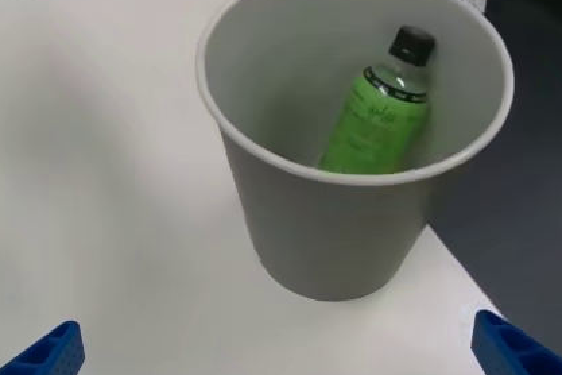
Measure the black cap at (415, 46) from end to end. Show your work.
Actual size ≈ 2.8 cm
Endpoints: (396, 37), (429, 53)
Apparent size = √((429 - 396)² + (53 - 37)²) = 37 px
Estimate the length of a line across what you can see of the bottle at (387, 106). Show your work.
Actual size ≈ 6.1 cm
Endpoints: (351, 91), (422, 121)
Apparent size = √((422 - 351)² + (121 - 91)²) = 77 px
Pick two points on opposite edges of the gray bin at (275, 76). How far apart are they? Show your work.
Actual size ≈ 18.9 cm
Endpoints: (212, 24), (436, 188)
Apparent size = √((436 - 212)² + (188 - 24)²) = 278 px
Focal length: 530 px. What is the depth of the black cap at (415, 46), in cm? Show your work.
Distance from the camera = focal length × actual size / apparent size = 530 × 2.8 / 37 = 40.1 cm
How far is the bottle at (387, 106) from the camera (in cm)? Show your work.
Distance from the camera = focal length × actual size / apparent size = 530 × 6.1 / 77 = 42.0 cm
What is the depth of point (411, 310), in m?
0.487
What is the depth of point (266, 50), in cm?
43.5
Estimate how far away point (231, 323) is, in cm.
48.2
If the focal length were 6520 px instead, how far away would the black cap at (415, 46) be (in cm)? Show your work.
Distance from the camera = focal length × actual size / apparent size = 6520 × 2.8 / 37 = 493.4 cm
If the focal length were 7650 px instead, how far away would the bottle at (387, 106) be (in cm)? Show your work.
Distance from the camera = focal length × actual size / apparent size = 7650 × 6.1 / 77 = 606.0 cm
